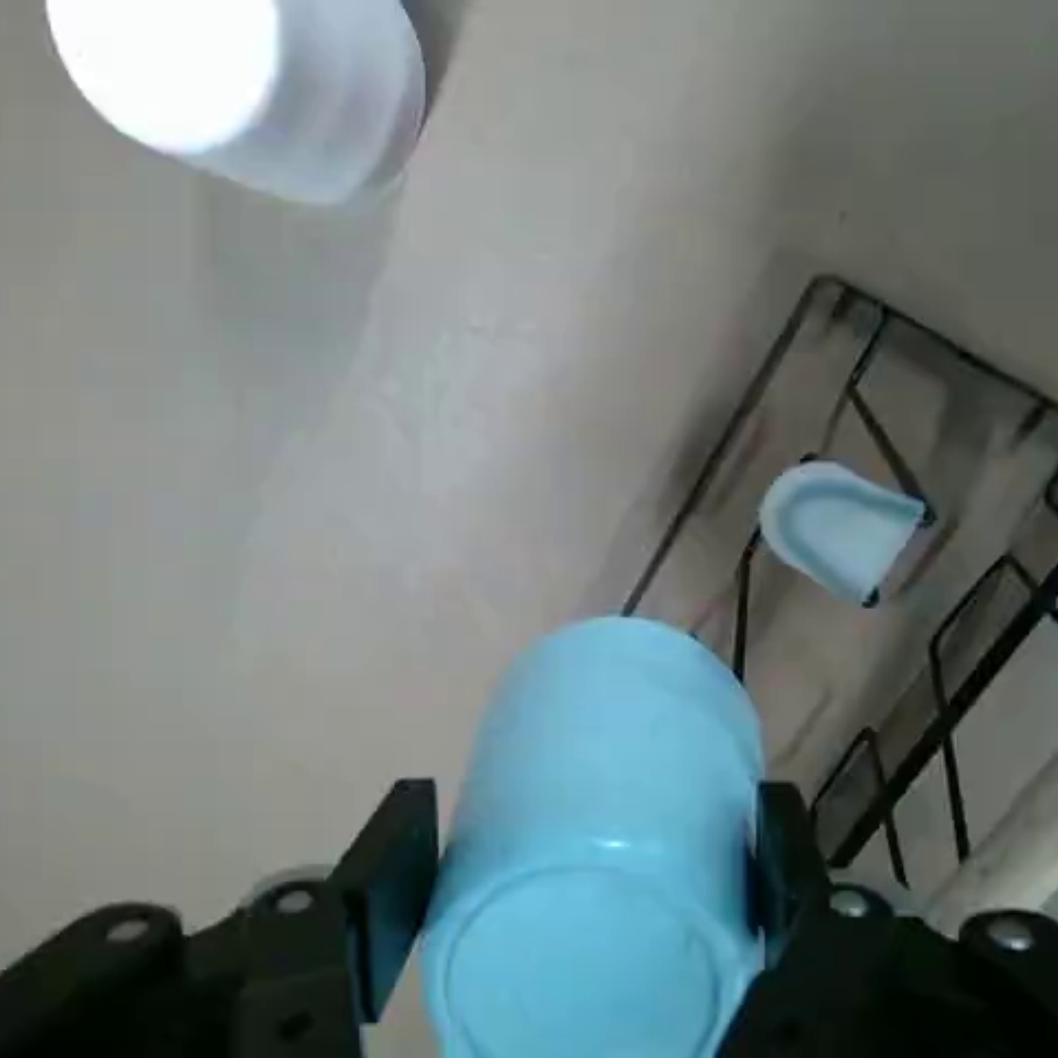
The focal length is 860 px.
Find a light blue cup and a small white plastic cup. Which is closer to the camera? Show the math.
Light blue cup: at (589, 935), depth ≈ 12.7 cm
Small white plastic cup: at (285, 98), depth ≈ 20.7 cm
Depths: 12.7 < 20.7
Closer to the camera: light blue cup
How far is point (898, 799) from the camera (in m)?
0.34
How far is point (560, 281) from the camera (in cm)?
28.8
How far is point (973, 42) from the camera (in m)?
0.26
